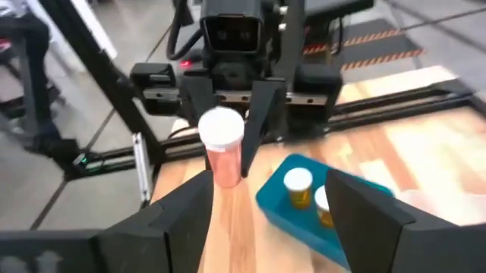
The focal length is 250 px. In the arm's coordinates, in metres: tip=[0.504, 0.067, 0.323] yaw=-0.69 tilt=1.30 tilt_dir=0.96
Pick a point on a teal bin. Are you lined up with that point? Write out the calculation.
Teal bin: at (298, 221)
Going straight down, the gripper lands: below the image
Gap right in the image: about 0.001 m
Gap up in the image: about 0.176 m
Image right, in the arm's axes = (cos(yaw), sin(yaw)) = (cos(-0.69), sin(-0.69)) = (0.771, -0.637)
Image up, in the arm's axes = (-sin(yaw), cos(yaw)) = (0.637, 0.771)
Move = gap right * image right + gap up * image up = 0.001 * (0.771, -0.637) + 0.176 * (0.637, 0.771) = (0.113, 0.135) m
Target = tip + move = (0.504, 0.067) + (0.113, 0.135) = (0.617, 0.202) m
Length of the move = sqrt(0.113^2 + 0.135^2) = 0.176 m
Lined up (within 0.02 m)? 0.176 >= 0.02, so no
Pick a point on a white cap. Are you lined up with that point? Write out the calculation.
White cap: at (298, 178)
Going straight down, the gripper lands: below the image
Gap right in the image: about 0.015 m
Gap up in the image: about 0.224 m
Image right, in the arm's axes = (cos(yaw), sin(yaw)) = (cos(-0.69), sin(-0.69)) = (0.771, -0.637)
Image up, in the arm's axes = (-sin(yaw), cos(yaw)) = (0.637, 0.771)
Move = gap right * image right + gap up * image up = 0.015 * (0.771, -0.637) + 0.224 * (0.637, 0.771) = (0.154, 0.163) m
Target = tip + move = (0.504, 0.067) + (0.154, 0.163) = (0.658, 0.230) m
Length of the move = sqrt(0.154^2 + 0.163^2) = 0.224 m
Lined up (within 0.02 m)? 0.224 >= 0.02, so no
